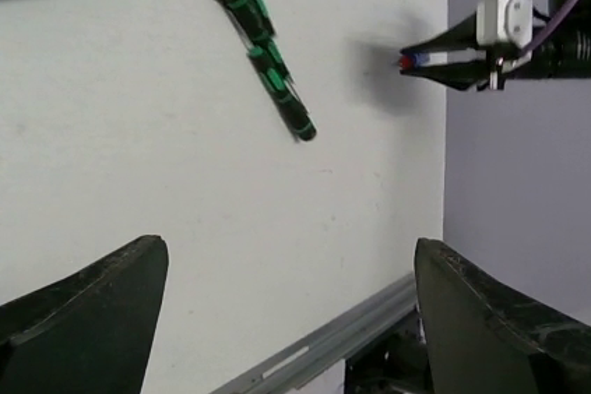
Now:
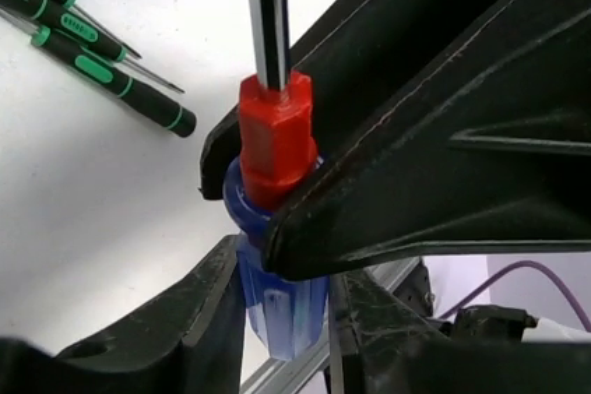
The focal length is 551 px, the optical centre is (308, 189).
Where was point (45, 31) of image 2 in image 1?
[259, 49]
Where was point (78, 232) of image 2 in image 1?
[241, 179]
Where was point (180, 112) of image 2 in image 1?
[309, 124]
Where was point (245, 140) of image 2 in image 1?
moved
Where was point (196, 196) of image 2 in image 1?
[300, 186]
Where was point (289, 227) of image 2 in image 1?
moved
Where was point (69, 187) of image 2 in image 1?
[243, 148]
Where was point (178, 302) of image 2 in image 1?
on the gripper
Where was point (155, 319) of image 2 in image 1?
on the gripper
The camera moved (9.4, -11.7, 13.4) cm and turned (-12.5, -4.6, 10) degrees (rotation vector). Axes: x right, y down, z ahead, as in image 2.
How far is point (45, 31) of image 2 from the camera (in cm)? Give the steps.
Same point in image 1: (259, 49)
Lens distortion: small
With the camera's turn undone = (259, 49) rotated by (12.5, 4.6, -10) degrees = (265, -79)
Disparity in x = 265 − 45 = 220 px
Pixels from centre = 265 − 308 = -43 px
Depth = (focal length × move right − pixels from centre × move ahead) ÷ disparity = (551 × 9.4 − (-43) × 13.4) ÷ 220 = (5179.4 − (-576.2)) ÷ 220 = 5755.6 ÷ 220 = 26.2 cm
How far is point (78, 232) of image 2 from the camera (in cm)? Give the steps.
Same point in image 1: (241, 179)
Lens distortion: small
With the camera's turn undone = (241, 179) rotated by (12.5, 4.6, -10) degrees = (273, 66)
Disparity in x = 273 − 78 = 195 px
Pixels from centre = 273 − 308 = -35 px
Depth = (focal length × move right − pixels from centre × move ahead) ÷ disparity = (551 × 9.4 − (-35) × 13.4) ÷ 195 = (5179.4 − (-469)) ÷ 195 = 5648.4 ÷ 195 = 29.0 cm
